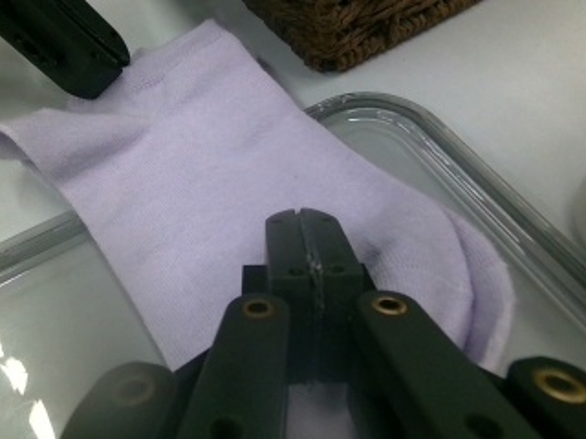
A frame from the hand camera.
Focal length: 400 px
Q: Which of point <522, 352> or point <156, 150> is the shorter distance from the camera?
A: point <522, 352>
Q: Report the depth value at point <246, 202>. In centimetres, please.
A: about 11 cm
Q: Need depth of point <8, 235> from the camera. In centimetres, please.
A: about 14 cm
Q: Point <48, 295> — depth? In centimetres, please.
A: about 12 cm
